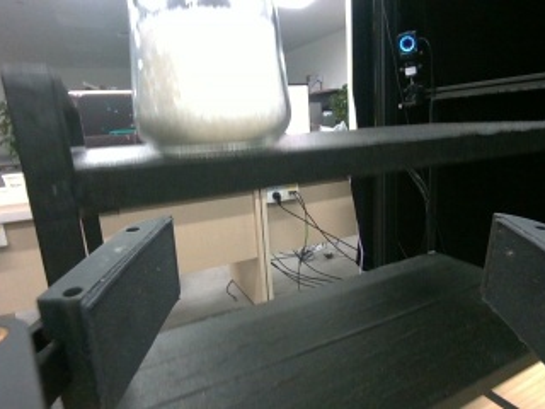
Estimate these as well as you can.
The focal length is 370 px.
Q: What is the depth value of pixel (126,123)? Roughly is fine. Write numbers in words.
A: one thousand eight hundred seventy-nine millimetres
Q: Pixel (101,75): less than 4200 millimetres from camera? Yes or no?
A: no
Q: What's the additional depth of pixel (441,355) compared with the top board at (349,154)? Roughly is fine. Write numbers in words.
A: eighty-four millimetres
